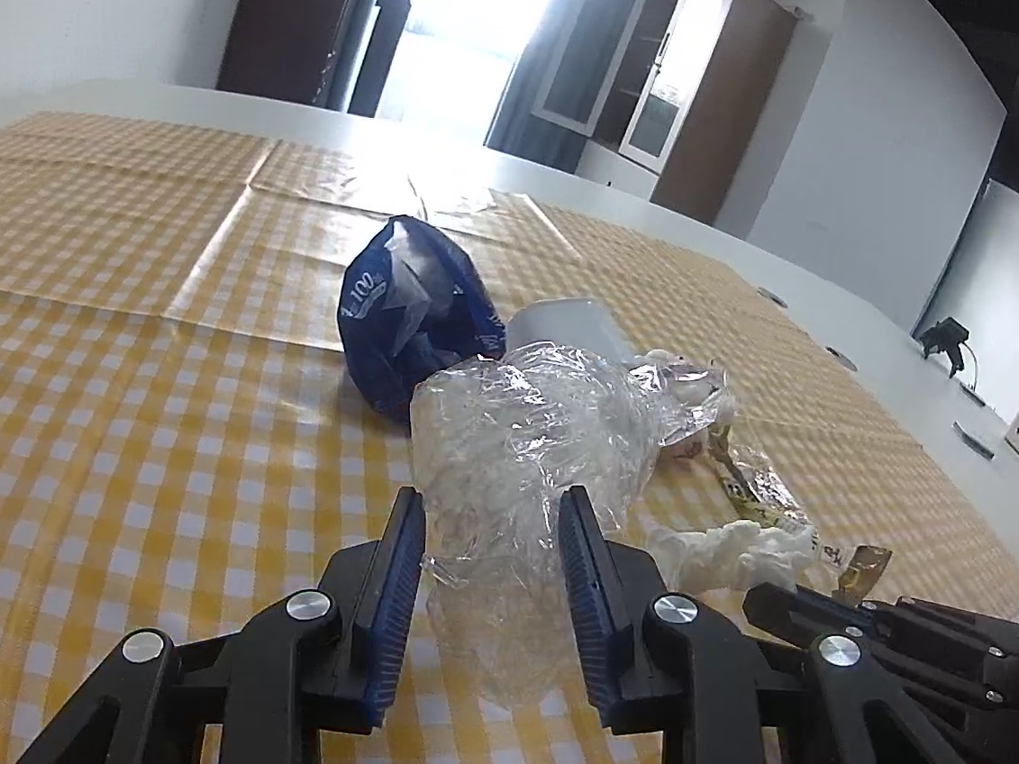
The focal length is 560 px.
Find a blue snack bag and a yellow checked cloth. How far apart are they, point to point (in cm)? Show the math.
Blue snack bag: at (415, 310), depth ~ 27.6 cm
Yellow checked cloth: at (59, 399), depth ~ 20.0 cm
Gap in the image plane ~ 16.7 cm
Depth gap = 27.6 - 20.0 = 7.6 cm
Total distance = sqrt(gap in the image plane**2 + depth gap**2) = sqrt(16.7**2 + 7.6**2) = 18.3 cm
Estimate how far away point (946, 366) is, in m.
1.278
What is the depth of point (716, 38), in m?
2.079
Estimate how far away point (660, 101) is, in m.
2.483
